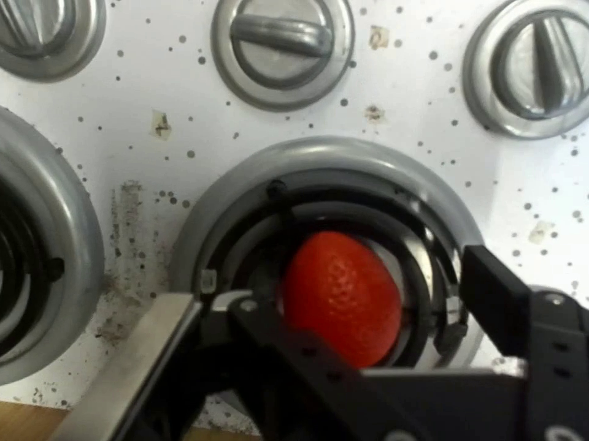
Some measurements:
depth reading for the burner at (329,153) ... 18.5 centimeters
camera depth of the stove at (151,86) ... 18.7 centimeters
the spot at (28,61) distance from viewpoint ... 18.2 centimeters
